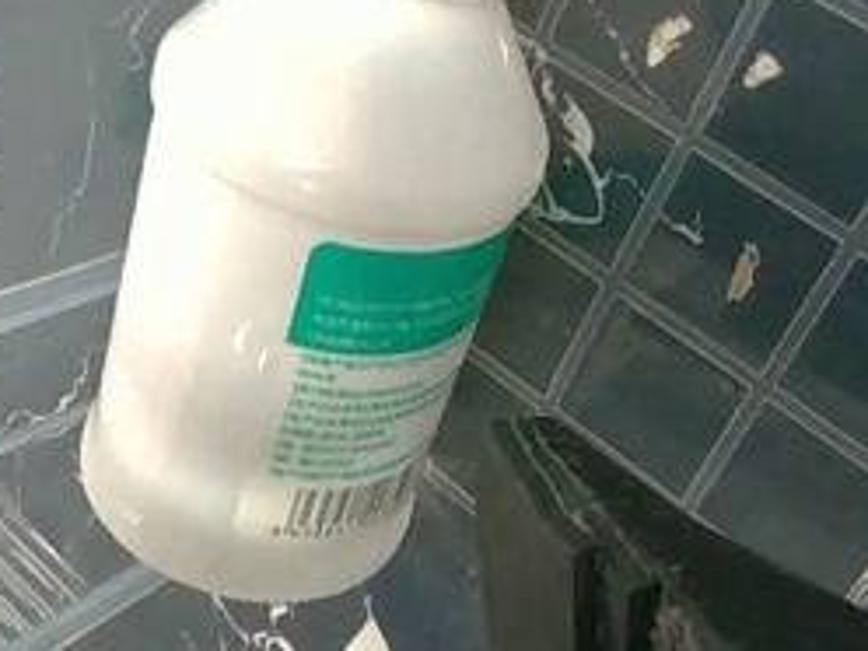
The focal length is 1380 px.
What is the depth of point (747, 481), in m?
0.168
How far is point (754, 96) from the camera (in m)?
0.154
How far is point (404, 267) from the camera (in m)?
0.149
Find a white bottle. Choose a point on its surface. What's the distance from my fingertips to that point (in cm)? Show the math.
Where the fingertips would meet: pixel (210, 431), depth ≈ 14.9 cm
White bottle: pixel (348, 138), depth ≈ 14.8 cm
Ahead = object depth − fingertip depth = 14.8 − 14.9 = -0.1 cm
Right of the fingertips ≈ 1.5 cm
Down from the fingertips ≈ -3.2 cm
Distance = √(ahead² + right² + down²) = √((-0.1)² + 1.5² + (-3.2)²) = 3.5 cm
